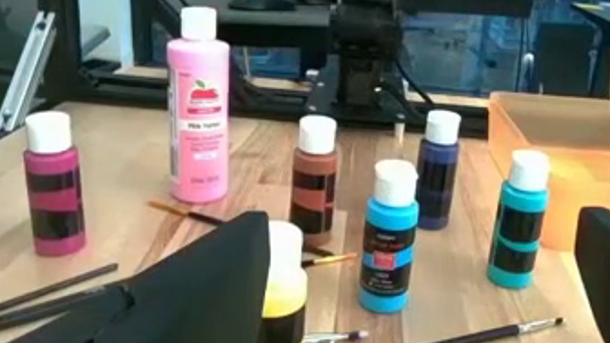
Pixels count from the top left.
### Check: point (422, 293) nearer than 20 centimetres to camera?
A) Yes B) No
B)

### I'd like the distance from the camera to point (95, 316).
A) 7 centimetres B) 3 centimetres C) 12 centimetres D) 4 centimetres
A)

### Now determine: point (104, 318) or point (15, 303), which is farther from the camera?
A) point (15, 303) B) point (104, 318)
A)

### How far away does point (64, 267) sit from the point where this was shot?
A) 43 centimetres B) 63 centimetres
A)

### At what distance from the camera does point (353, 285) appear?
A) 30 centimetres B) 60 centimetres C) 42 centimetres
C)

### In this picture, how far from the camera is point (49, 198)?
A) 93 centimetres B) 43 centimetres C) 201 centimetres
B)

